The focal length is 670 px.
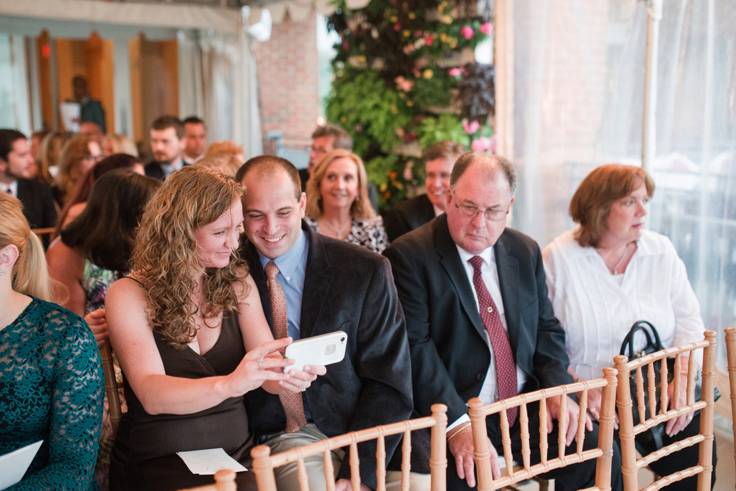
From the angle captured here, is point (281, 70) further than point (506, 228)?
Yes

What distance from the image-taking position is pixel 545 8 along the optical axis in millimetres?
4333

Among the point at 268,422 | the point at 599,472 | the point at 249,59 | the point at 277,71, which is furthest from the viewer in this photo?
the point at 277,71

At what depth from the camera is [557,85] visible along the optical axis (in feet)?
14.2

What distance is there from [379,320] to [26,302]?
109cm

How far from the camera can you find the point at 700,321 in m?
2.98

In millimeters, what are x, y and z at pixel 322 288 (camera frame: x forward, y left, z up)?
(2267, 154, -145)

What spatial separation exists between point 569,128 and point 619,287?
5.37 ft

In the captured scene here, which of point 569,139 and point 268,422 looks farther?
point 569,139

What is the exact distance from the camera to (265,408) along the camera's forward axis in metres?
2.25

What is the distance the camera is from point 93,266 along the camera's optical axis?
9.40 feet

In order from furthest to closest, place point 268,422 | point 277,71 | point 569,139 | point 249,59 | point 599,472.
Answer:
point 277,71 → point 249,59 → point 569,139 → point 268,422 → point 599,472

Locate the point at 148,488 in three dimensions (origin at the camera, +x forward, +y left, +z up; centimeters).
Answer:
(189, 62, -69)

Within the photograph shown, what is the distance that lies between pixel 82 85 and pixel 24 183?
7.52 m

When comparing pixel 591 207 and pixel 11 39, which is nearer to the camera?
pixel 591 207

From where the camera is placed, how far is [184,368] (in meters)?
1.99

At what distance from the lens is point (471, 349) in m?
2.55

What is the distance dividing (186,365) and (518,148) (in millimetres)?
3209

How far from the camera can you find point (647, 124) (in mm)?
3749

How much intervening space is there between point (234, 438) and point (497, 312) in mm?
1126

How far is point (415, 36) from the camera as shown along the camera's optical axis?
19.9 ft

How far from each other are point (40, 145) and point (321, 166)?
13.3 ft

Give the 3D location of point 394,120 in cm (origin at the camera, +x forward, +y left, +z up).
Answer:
(639, -25, 119)
